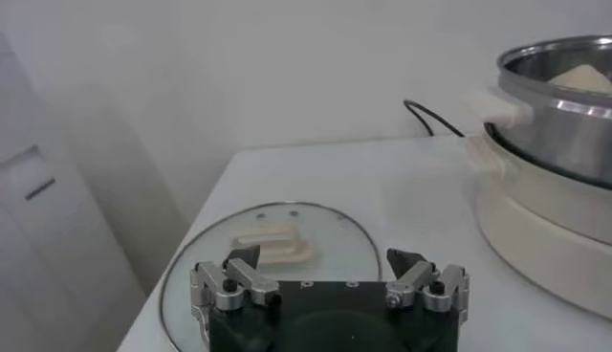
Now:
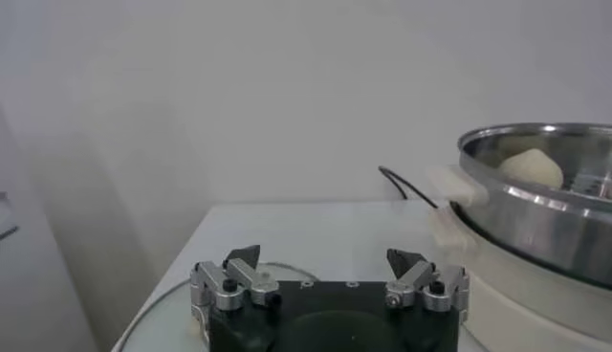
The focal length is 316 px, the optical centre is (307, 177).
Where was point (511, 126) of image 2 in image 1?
[558, 42]
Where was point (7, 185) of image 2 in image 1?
[36, 138]
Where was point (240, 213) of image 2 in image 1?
[263, 157]
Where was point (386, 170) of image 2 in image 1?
[411, 103]
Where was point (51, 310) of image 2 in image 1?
[95, 254]
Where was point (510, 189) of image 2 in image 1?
[559, 104]
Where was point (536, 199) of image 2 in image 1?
[591, 111]
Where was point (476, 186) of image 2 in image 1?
[519, 104]
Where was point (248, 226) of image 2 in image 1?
[271, 169]
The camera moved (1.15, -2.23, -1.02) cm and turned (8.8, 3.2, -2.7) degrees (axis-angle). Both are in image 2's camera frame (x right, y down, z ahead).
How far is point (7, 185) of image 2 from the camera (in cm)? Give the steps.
In image 1: (36, 138)
Lens distortion: small
With the camera's turn undone = (36, 138) rotated by (-8.8, -3.2, 2.7) degrees = (8, 172)
Parallax in y = 172 - 185 = -13 px
Pixels from centre = 172 - 177 = -5 px
Depth = (focal length * move down - pixels from centre * move ahead) / parallax = (316 * (-2.23) - (-5) * (-1.02)) / (-13) = (-704.68 - 5.1) / (-13) = -709.78 / (-13) = 54.6 cm
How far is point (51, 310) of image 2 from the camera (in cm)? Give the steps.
In image 1: (95, 254)
Lens distortion: small
With the camera's turn undone = (95, 254) rotated by (-8.8, -3.2, 2.7) degrees = (52, 301)
Parallax in y = 301 - 310 = -9 px, too small to triangulate
Estimated depth ~ 63.2 cm
